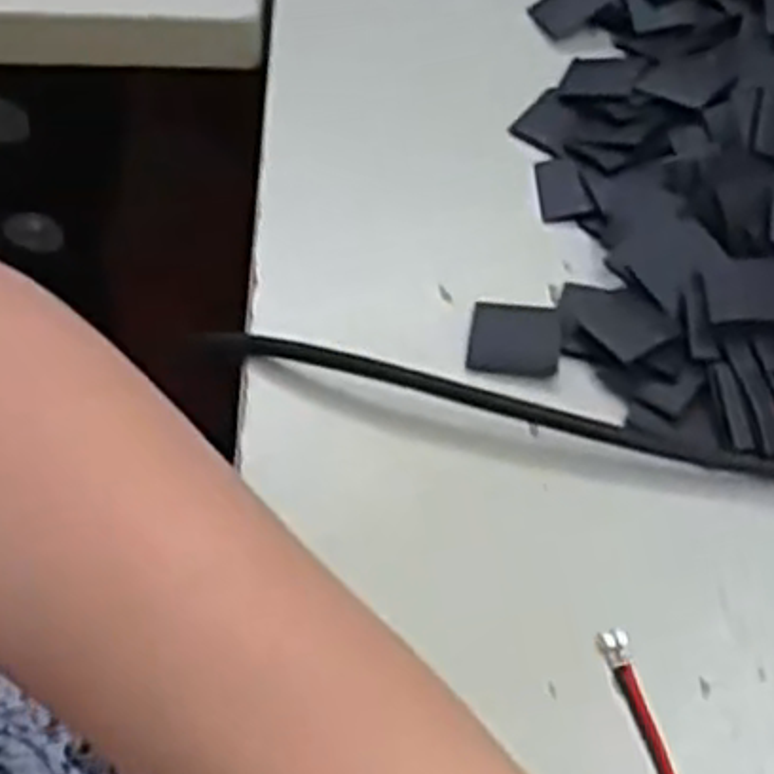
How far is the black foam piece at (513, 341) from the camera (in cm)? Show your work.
Endpoints: (467, 342), (561, 341)
True size: about 3.2 cm
Size in pixels = sqrt((561 - 467)^2 + (342 - 341)^2) = 94 px
Focal length: about 1210 px
Depth = focal length * true size / size in pixels = 1210 * 3.2 / 94 = 41.2 cm
